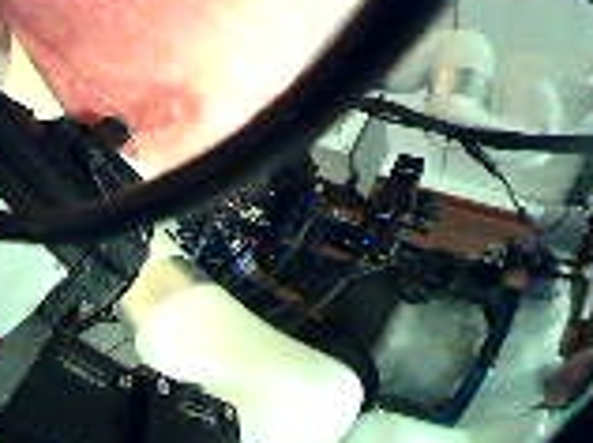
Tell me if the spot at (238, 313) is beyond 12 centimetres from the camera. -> Yes
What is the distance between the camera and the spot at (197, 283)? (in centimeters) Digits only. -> 25.5
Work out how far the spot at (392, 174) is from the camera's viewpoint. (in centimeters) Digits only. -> 35.7
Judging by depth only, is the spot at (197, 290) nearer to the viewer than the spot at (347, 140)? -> Yes
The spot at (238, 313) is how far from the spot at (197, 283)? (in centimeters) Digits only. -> 4.3
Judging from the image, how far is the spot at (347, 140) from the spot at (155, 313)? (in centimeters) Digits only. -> 116.8
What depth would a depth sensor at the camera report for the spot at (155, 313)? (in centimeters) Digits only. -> 23.3
